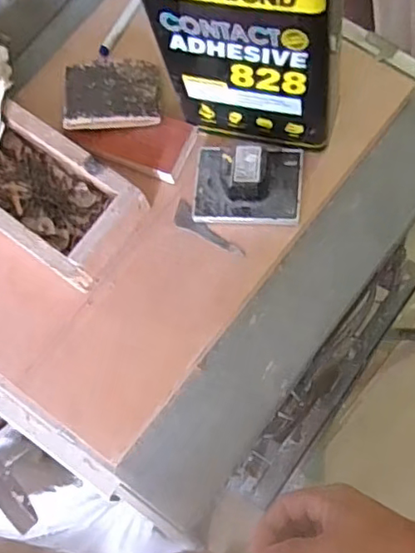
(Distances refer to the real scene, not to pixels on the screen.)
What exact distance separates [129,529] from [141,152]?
0.812 meters

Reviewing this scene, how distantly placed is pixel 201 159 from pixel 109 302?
0.188m

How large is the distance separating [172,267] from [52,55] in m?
0.348

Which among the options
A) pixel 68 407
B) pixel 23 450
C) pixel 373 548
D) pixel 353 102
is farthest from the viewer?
pixel 23 450

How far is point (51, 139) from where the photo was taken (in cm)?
68.1

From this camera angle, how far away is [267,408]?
0.582m

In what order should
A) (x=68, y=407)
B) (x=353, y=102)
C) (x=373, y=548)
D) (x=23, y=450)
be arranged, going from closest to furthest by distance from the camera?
(x=373, y=548) → (x=68, y=407) → (x=353, y=102) → (x=23, y=450)

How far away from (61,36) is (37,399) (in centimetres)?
47.8

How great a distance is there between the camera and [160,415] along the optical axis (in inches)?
23.56

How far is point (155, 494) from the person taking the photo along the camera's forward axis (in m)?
0.572

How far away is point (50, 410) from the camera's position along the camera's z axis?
1.992 ft

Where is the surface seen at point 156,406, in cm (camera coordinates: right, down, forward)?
(-5.4, 14.0, 60.2)

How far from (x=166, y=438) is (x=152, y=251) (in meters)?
0.206

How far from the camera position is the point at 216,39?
1.804 ft

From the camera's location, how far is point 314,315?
604mm

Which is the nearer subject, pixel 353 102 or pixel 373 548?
pixel 373 548

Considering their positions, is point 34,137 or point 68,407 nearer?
point 68,407

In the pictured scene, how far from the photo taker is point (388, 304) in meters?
0.890

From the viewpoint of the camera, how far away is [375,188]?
2.130ft

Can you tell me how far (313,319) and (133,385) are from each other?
0.206 meters

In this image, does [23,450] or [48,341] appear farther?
[23,450]

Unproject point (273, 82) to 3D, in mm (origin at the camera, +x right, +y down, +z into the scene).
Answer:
(66, -179, 575)

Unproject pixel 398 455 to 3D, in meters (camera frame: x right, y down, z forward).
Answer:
(0.489, 0.458, 1.346)
